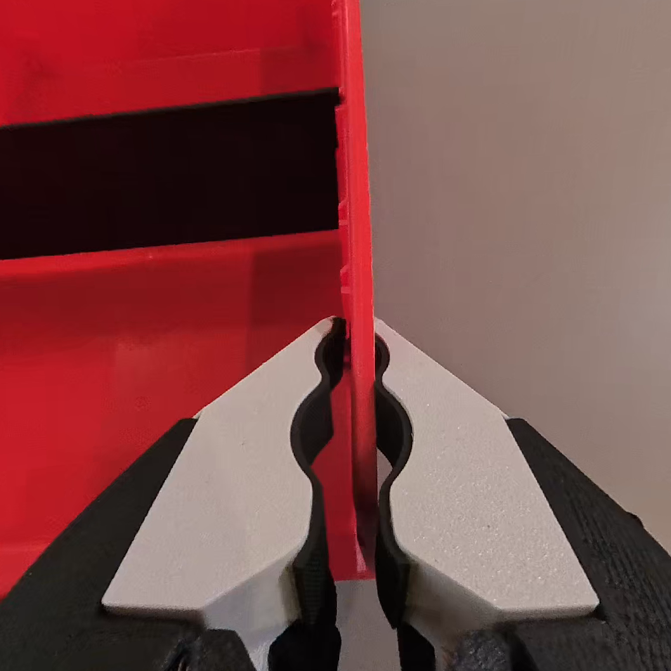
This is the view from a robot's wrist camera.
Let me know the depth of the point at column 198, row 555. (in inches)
2.8
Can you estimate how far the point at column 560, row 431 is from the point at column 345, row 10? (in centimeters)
17.0
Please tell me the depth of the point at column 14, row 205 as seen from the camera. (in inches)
8.4
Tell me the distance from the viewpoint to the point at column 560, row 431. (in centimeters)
20.5
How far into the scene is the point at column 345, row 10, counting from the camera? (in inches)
6.4
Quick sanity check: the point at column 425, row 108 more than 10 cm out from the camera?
yes
